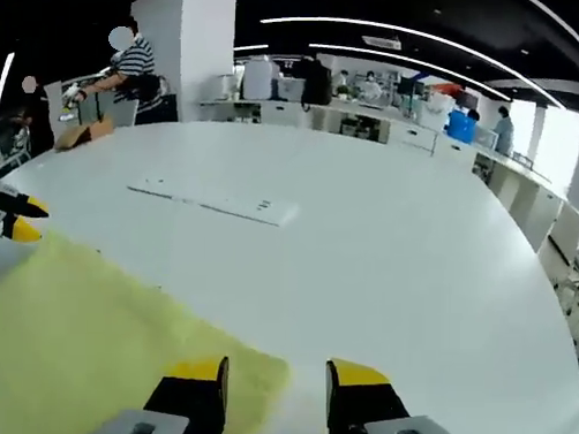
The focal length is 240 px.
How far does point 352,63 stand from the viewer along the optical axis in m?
4.898

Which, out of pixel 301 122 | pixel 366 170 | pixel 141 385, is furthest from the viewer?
pixel 301 122

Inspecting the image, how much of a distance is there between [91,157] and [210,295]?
0.746 metres

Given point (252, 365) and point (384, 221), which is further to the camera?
point (384, 221)

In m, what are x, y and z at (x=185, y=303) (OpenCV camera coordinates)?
(-0.083, 0.068, 0.175)

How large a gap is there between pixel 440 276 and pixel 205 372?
238 millimetres

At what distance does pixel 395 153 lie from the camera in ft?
2.139

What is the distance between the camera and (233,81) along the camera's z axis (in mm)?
2302

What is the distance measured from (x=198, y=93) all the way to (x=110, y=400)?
3133 mm

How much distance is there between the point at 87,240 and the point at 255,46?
6.140m

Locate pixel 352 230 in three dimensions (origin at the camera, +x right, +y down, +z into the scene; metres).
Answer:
(0.074, 0.015, 0.280)

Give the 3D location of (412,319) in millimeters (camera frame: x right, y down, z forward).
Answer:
(103, 81, 172)

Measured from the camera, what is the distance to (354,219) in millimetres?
304

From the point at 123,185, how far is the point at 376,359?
1.506 feet

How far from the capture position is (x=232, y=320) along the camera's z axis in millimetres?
166

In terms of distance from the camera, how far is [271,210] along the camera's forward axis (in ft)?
1.018

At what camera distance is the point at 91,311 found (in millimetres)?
142

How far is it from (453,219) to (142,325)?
43.3cm

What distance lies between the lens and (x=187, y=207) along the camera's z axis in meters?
0.308

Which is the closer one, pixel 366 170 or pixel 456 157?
pixel 366 170

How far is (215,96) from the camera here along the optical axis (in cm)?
239.7

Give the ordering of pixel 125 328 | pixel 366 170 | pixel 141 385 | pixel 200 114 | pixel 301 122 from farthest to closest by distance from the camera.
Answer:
pixel 200 114
pixel 301 122
pixel 366 170
pixel 125 328
pixel 141 385

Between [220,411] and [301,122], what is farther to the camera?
[301,122]
